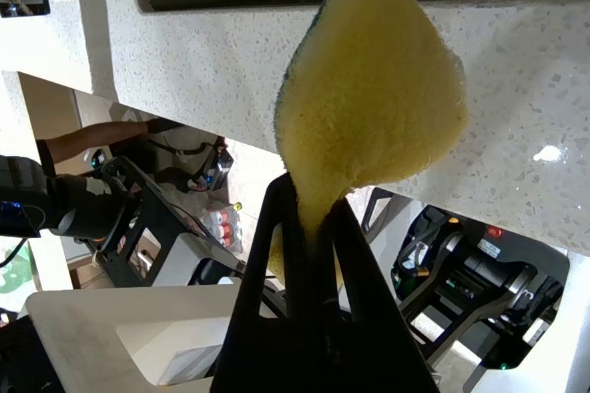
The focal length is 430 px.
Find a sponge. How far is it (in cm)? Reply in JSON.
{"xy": [367, 93], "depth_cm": 10.6}
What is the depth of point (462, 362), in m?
1.011
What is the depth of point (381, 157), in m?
0.108
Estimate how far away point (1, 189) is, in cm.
48.3
